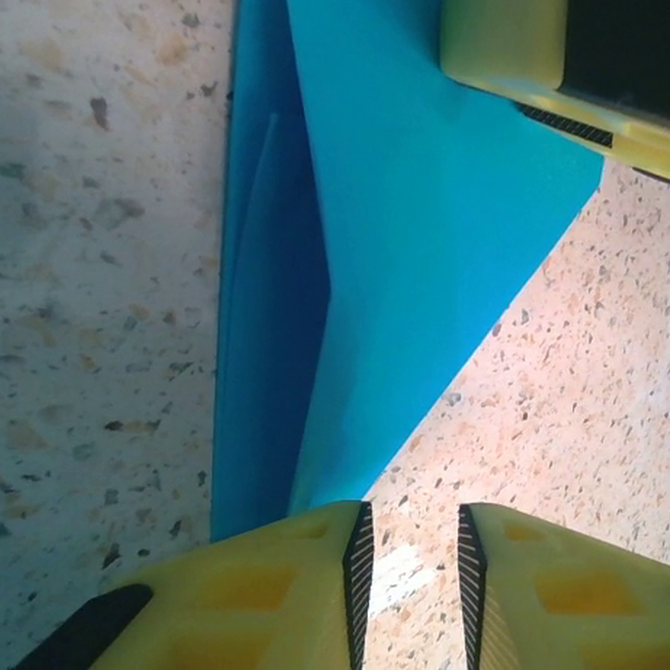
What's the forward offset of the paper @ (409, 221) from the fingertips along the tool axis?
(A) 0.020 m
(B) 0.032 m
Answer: B
